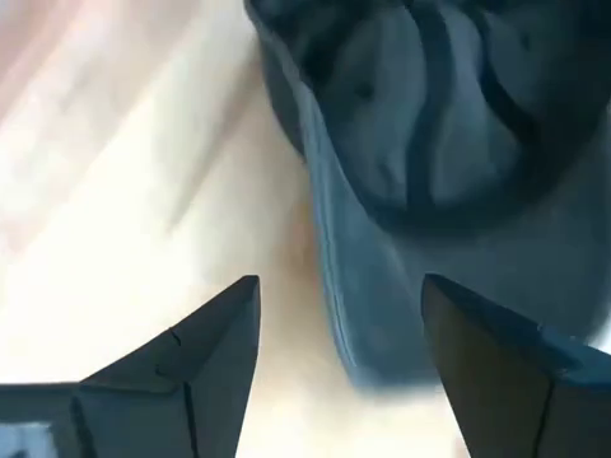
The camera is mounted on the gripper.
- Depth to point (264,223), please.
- roughly 21.0 centimetres
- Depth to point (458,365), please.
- roughly 8.6 centimetres
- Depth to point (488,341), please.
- roughly 7.4 centimetres
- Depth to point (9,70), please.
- roughly 19.3 centimetres
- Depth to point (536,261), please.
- roughly 21.8 centimetres
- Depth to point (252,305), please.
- roughly 9.0 centimetres
